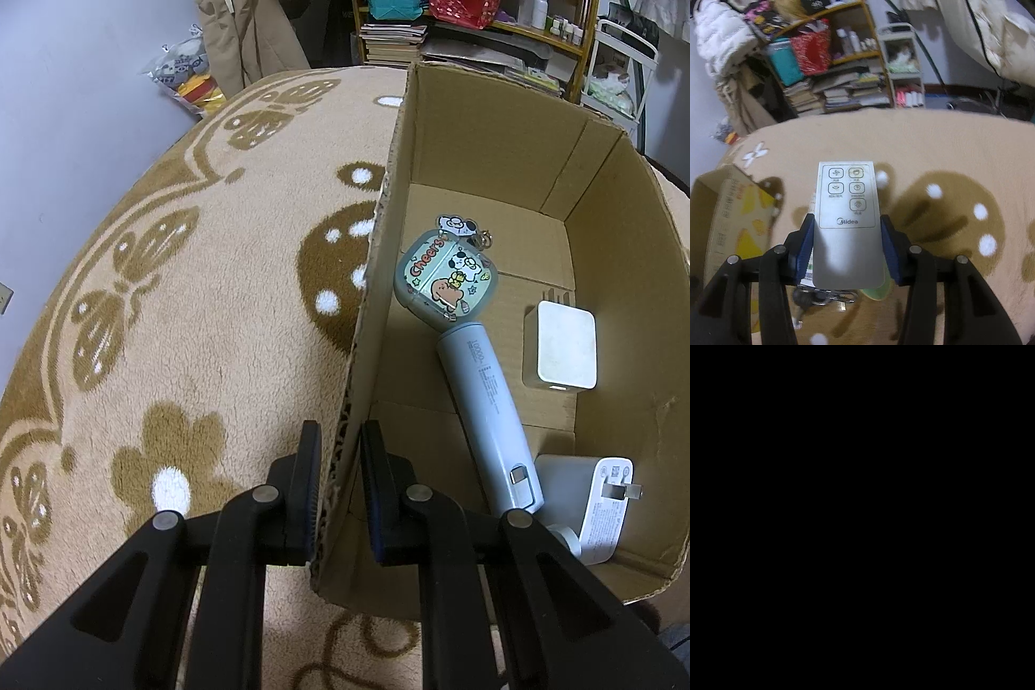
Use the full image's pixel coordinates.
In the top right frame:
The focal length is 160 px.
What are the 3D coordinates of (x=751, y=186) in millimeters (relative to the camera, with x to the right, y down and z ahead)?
(-164, 20, 203)

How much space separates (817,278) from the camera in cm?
9.1

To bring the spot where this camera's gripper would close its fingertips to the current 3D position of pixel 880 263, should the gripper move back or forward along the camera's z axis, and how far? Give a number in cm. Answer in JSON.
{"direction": "back", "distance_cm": 3.1}

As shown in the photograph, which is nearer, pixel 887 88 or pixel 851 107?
pixel 887 88

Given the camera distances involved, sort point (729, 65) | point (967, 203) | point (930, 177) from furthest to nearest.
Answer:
point (729, 65)
point (930, 177)
point (967, 203)

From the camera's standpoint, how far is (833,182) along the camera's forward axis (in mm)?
126

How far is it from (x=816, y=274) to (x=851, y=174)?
0.081 metres

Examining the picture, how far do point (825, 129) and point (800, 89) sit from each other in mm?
763

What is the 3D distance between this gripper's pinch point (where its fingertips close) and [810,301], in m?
0.121

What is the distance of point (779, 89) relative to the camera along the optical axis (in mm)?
967

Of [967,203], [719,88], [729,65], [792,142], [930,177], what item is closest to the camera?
[967,203]

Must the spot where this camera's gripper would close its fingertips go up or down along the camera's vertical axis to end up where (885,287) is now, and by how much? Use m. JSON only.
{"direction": "down", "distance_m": 0.088}

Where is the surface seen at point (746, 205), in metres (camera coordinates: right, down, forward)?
(-0.161, 0.046, 0.183)

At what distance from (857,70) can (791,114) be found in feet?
1.964

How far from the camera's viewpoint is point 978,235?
151 millimetres

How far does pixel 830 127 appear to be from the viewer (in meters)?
0.349

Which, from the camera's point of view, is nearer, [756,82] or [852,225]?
[852,225]

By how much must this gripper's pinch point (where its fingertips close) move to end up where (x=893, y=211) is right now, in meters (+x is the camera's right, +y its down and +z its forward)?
(0.051, 0.010, 0.076)

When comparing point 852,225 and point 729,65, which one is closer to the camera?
point 852,225

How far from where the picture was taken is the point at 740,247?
152 millimetres

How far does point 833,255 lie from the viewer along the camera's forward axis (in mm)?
98

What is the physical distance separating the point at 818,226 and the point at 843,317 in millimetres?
136

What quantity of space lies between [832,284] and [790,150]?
306 mm

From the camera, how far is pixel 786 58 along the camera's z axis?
0.676 metres

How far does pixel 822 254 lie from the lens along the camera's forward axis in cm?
9.8

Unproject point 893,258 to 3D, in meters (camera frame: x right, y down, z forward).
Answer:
(0.017, 0.045, 0.077)

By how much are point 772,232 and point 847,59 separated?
91.1 centimetres
